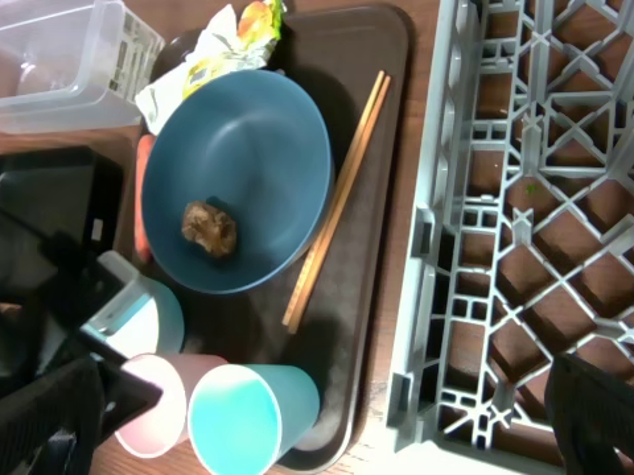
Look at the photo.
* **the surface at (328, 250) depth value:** 37.4 cm
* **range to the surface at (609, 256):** 28.0 cm
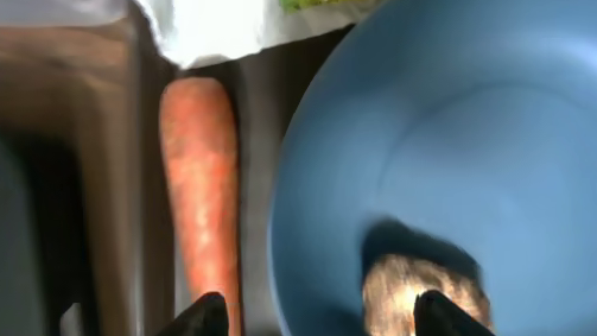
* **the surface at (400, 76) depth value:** 14.3 cm
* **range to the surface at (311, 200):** 14.5 cm
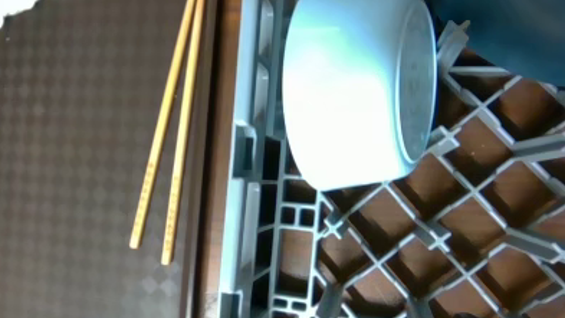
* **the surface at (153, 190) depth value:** 37.2 cm
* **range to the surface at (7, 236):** 39.7 cm
